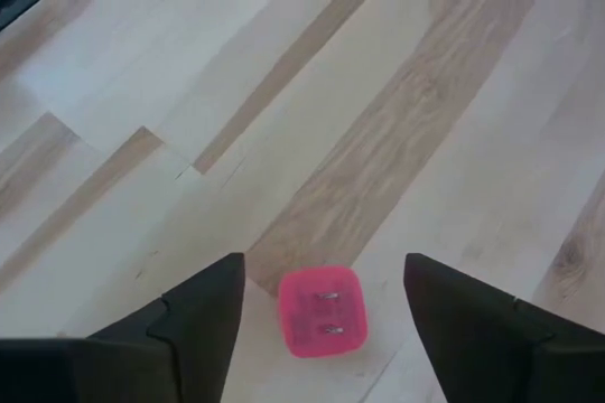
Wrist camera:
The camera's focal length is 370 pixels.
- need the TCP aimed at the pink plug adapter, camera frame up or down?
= down
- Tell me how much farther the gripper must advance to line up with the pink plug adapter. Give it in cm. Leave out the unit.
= 2.3
